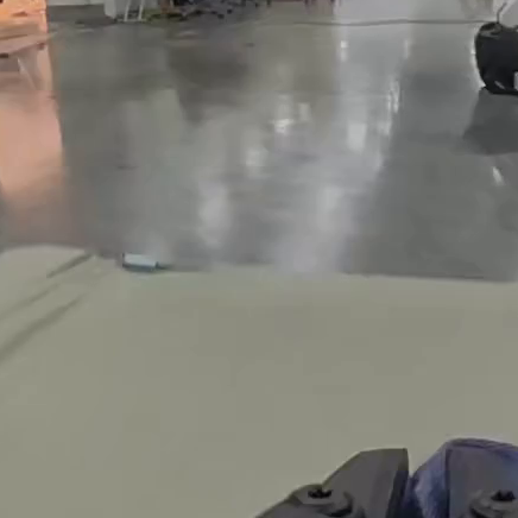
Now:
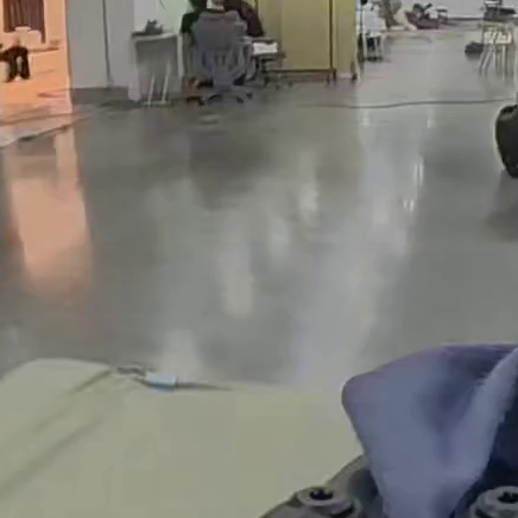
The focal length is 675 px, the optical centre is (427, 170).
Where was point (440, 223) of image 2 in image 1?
[416, 138]
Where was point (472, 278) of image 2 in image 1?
[449, 189]
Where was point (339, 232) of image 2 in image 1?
[315, 144]
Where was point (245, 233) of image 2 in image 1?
[220, 145]
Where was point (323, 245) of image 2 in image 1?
[299, 156]
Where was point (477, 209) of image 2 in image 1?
[454, 124]
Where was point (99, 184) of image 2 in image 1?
[74, 99]
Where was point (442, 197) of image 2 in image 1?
[419, 113]
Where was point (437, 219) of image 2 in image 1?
[414, 133]
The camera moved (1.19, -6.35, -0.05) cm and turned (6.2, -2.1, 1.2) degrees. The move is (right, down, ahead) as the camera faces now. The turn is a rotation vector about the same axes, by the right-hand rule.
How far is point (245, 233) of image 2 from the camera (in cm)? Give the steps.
Match in image 1: (220, 145)
Lens distortion: too large to triangulate
Estimated depth ≈ 298.5 cm
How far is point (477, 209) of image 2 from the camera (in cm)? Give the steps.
Match in image 1: (454, 124)
Lens distortion: small
With the camera's turn undone = (454, 124) rotated by (-6.2, 2.1, -1.2) degrees = (479, 196)
Disparity in y = 196 - 209 = -13 px
Pixels from centre = 196 - 170 = 26 px
Depth = (focal length · move down - pixels from centre · move ahead) / disparity = (675 · (-6.35) - 26 · (-0.05)) / (-13) = (-4286.25 - (-1.3)) / (-13) = -4284.95 / (-13) = 329.6 cm
